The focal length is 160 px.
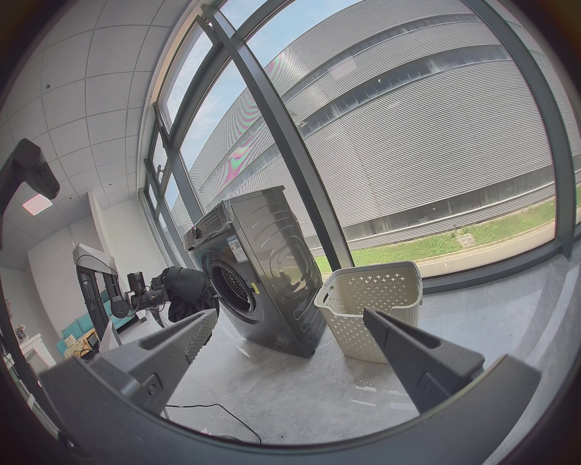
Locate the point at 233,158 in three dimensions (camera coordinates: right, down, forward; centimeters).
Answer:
(-46.1, -58.9, 116.6)

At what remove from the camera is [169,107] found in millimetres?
1471

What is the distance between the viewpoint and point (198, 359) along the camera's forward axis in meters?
0.920

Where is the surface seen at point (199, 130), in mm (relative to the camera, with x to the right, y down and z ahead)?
(-937, -1047, 1317)

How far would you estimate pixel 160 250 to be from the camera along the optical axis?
3522mm

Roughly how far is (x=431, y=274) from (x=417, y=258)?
0.449 feet

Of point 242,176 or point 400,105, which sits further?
point 242,176

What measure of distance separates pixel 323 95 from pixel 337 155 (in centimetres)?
33.3

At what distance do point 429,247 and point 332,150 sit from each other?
0.717m

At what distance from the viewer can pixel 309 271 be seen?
838mm

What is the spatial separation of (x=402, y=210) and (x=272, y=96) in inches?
37.25

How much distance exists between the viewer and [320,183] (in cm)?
83.8

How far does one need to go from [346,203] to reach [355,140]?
0.332m

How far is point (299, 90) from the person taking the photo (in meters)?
0.692

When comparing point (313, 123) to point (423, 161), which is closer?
point (423, 161)

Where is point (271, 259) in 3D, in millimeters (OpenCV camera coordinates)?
(-76, 120, 651)

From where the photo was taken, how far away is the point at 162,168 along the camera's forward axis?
2.101 m

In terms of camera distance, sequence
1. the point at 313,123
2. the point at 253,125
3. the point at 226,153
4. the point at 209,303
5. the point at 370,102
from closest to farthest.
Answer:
the point at 209,303 → the point at 370,102 → the point at 313,123 → the point at 253,125 → the point at 226,153

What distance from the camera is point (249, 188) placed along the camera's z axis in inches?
45.76

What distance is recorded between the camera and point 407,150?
1.804ft

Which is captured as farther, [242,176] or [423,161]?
[242,176]

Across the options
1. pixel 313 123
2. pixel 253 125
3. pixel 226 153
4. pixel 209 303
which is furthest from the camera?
pixel 226 153

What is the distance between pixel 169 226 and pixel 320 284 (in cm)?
324.6
